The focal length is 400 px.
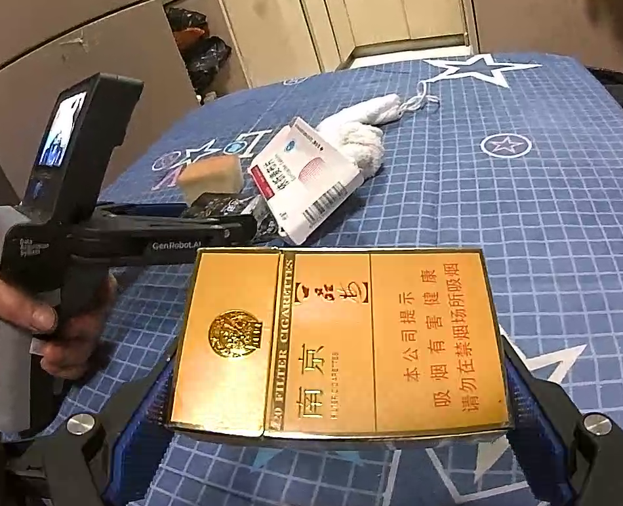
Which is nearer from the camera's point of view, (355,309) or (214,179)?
(355,309)

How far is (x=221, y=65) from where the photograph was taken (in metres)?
1.309

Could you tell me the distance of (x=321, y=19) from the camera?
195.4cm

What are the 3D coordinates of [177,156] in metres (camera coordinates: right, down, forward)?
(-0.168, -0.118, 0.472)

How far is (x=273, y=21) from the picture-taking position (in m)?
1.486

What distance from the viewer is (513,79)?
1.254 ft

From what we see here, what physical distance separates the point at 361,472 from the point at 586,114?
34.7cm

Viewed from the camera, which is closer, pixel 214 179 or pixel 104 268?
pixel 104 268

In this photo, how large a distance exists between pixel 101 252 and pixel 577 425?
200 mm

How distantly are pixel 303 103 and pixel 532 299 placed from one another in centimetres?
38.5

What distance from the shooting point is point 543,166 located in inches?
9.91

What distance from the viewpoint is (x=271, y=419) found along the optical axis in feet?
0.296

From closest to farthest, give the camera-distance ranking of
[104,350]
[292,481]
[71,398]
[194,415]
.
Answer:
1. [194,415]
2. [292,481]
3. [71,398]
4. [104,350]

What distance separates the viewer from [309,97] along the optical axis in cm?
49.1

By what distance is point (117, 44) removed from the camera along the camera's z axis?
0.736 meters

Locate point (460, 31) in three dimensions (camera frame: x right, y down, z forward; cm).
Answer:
(94.7, -143.6, 220.4)

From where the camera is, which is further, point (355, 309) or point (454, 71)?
point (454, 71)

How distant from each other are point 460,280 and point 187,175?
0.273 m

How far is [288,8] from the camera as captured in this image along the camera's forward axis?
1.610 m

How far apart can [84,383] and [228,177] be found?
0.191 metres

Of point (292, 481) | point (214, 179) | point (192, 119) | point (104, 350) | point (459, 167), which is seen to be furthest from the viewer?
point (192, 119)

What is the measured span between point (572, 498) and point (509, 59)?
531 mm

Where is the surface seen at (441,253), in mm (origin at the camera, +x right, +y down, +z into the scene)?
(38, 1, 113)
